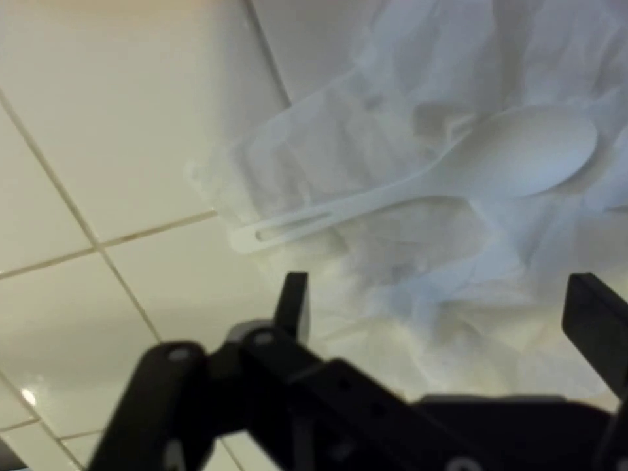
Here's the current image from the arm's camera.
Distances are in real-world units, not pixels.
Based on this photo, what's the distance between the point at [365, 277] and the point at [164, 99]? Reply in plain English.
The distance is about 11.1 cm.

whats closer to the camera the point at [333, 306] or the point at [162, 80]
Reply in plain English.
The point at [162, 80], I think.

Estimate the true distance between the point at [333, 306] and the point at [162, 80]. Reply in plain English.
Just about 12.1 cm.

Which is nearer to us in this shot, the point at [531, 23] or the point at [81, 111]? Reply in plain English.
The point at [531, 23] is in front.

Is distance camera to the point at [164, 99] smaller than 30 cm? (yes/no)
Yes

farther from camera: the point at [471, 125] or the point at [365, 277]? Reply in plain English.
The point at [365, 277] is more distant.

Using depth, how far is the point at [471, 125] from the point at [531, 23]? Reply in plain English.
I get 3.9 cm.

